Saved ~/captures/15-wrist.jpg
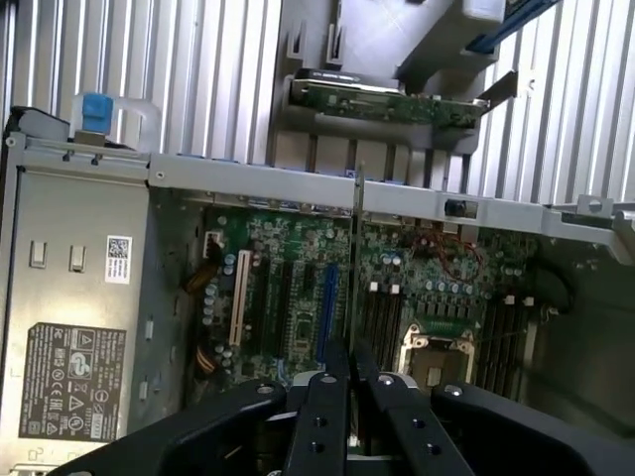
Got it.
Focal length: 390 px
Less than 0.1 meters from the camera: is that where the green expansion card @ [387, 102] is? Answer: No.
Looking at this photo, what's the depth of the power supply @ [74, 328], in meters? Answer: Estimated at 0.210 meters.
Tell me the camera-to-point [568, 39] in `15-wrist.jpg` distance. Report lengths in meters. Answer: I'd estimate 0.406 meters.
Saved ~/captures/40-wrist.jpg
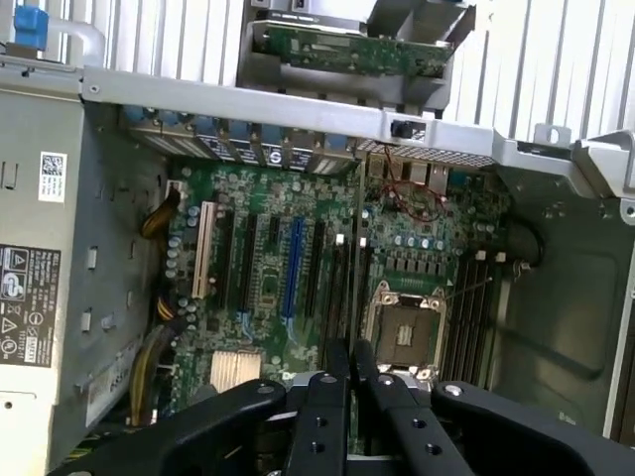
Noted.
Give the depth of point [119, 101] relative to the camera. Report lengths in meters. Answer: Depth: 0.202 meters.
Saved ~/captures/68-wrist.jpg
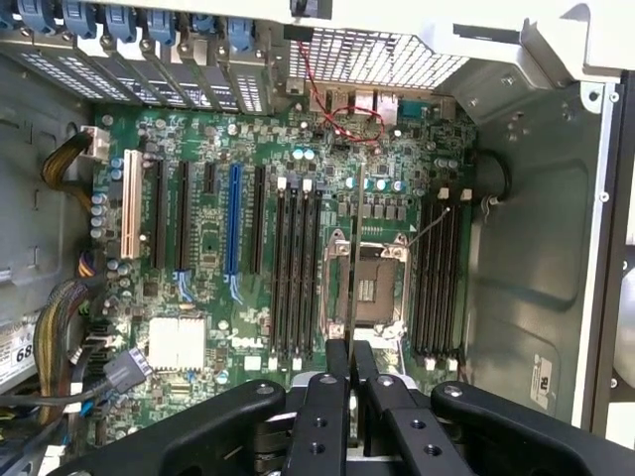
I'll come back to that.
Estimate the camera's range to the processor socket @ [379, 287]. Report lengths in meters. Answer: Somewhere near 0.349 meters.
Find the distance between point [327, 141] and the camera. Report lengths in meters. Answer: 0.335 meters from the camera.
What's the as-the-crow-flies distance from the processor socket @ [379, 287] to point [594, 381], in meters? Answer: About 0.172 meters, straight-line.
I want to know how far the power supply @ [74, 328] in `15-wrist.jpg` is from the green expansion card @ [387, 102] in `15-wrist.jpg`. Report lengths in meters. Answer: 0.271 meters or so.
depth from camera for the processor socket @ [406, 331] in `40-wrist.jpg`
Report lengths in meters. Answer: Estimated at 0.385 meters.
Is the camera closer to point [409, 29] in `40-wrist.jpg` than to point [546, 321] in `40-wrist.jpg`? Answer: No.
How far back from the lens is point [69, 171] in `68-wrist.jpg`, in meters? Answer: The camera is 0.293 meters from point [69, 171] in `68-wrist.jpg`.
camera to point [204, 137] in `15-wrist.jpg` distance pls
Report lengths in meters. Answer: Point [204, 137] in `15-wrist.jpg` sits about 0.372 meters away.
